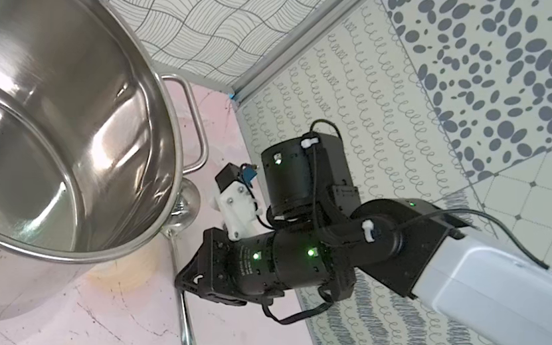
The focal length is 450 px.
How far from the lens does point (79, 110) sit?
17.77 inches

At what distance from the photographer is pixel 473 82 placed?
2.427ft

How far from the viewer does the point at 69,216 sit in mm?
452

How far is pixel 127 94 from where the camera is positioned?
0.427 m

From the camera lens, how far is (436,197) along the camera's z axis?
29.25 inches

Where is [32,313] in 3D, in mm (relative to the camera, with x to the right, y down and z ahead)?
(-230, 124, 373)

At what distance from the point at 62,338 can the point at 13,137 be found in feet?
0.696

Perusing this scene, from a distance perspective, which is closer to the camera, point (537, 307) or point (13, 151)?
point (537, 307)

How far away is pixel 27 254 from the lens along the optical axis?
0.742 ft

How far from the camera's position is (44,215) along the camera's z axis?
0.432m

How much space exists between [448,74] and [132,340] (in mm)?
569

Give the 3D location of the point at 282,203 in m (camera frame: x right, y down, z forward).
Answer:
(0.002, 0.028, 0.435)

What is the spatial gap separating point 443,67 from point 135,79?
0.494 metres

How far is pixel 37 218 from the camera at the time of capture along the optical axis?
42.4 centimetres

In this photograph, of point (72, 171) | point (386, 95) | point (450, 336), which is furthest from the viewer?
point (386, 95)

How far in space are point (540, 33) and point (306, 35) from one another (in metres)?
0.323

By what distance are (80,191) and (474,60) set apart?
563 millimetres

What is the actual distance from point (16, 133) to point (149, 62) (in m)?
0.172

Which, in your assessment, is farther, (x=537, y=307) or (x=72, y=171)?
(x=72, y=171)

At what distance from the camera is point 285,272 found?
42.8 cm

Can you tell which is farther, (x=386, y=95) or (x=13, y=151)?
(x=386, y=95)

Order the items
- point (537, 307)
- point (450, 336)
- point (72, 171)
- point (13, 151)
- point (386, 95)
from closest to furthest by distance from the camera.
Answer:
point (537, 307), point (13, 151), point (72, 171), point (450, 336), point (386, 95)

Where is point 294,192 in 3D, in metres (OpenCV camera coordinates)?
(0.012, 0.019, 0.431)
